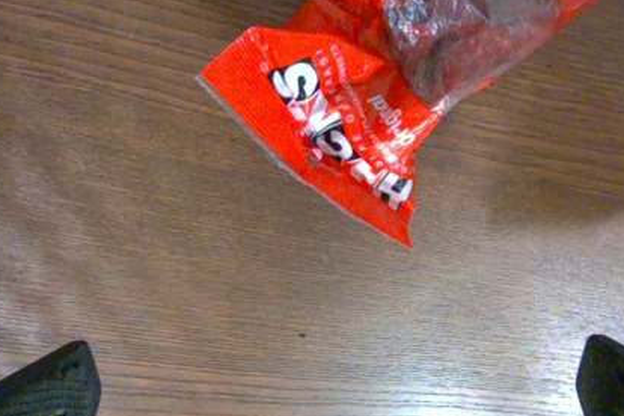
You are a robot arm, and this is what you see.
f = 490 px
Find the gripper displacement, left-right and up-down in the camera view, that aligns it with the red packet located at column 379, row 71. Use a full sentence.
The end effector points straight at the red packet located at column 379, row 71 after shifting 0.6 inches to the right and 1.1 inches up.
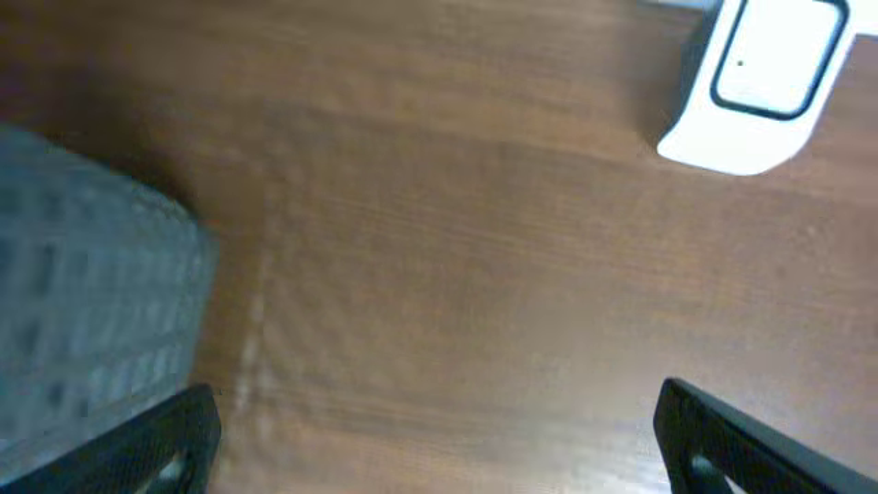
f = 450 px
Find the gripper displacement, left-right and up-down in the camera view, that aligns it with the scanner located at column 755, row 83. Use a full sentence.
The end effector points straight at the scanner located at column 755, row 83 after shifting 8.9 inches to the right and 1.6 inches up.
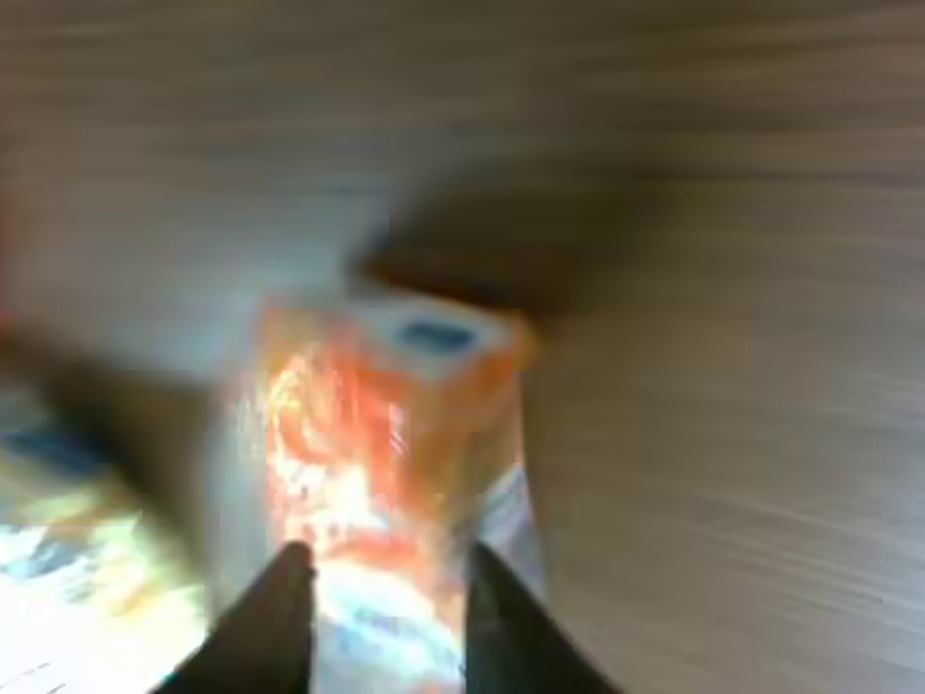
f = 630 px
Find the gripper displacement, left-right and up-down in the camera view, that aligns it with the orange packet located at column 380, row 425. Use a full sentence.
The end effector points straight at the orange packet located at column 380, row 425 after shifting 0.0 inches to the left and 0.8 inches up.
